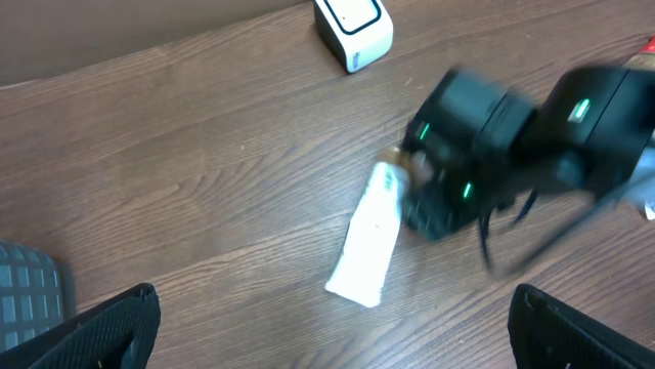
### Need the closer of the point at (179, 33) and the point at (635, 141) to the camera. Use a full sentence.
For the point at (179, 33) versus the point at (635, 141), closer to the camera is the point at (635, 141).

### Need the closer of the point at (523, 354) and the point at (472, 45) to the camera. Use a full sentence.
For the point at (523, 354) versus the point at (472, 45), closer to the camera is the point at (523, 354).

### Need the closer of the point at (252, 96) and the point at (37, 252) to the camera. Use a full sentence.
For the point at (252, 96) versus the point at (37, 252), closer to the camera is the point at (37, 252).

